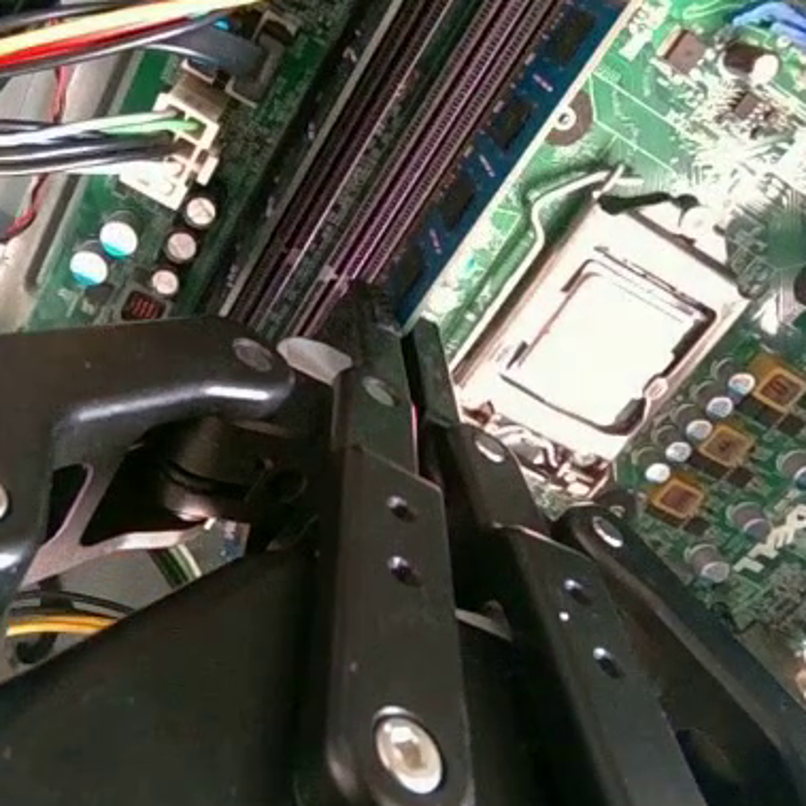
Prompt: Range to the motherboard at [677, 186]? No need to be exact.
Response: 18 cm.

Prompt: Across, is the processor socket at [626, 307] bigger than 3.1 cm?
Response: Yes.

